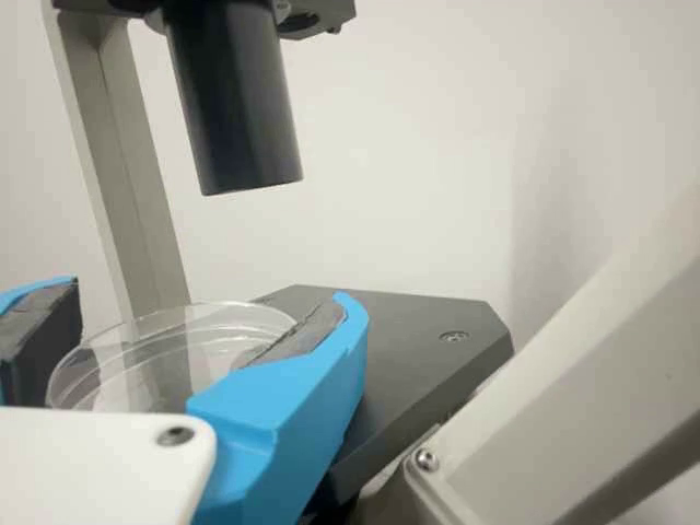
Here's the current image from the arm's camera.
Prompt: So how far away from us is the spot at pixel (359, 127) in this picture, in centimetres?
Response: 32.8 centimetres.

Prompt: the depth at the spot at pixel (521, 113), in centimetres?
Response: 27.8 centimetres.

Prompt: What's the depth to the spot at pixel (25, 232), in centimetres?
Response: 87.0 centimetres.

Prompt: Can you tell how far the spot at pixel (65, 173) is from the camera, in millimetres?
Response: 797 millimetres.

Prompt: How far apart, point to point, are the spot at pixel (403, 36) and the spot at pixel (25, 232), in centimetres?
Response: 84.6 centimetres.

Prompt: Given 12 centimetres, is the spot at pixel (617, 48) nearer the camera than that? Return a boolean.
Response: False

